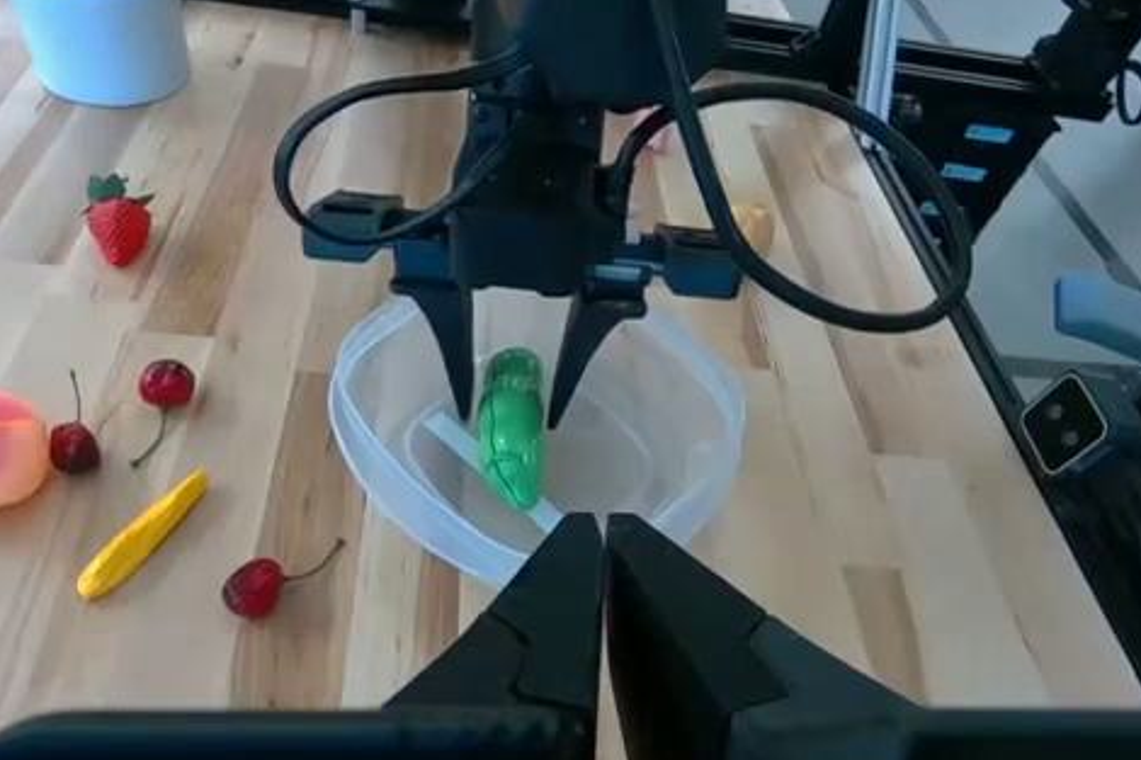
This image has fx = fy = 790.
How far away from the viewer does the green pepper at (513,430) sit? 343 mm
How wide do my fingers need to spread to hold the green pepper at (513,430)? 29 mm
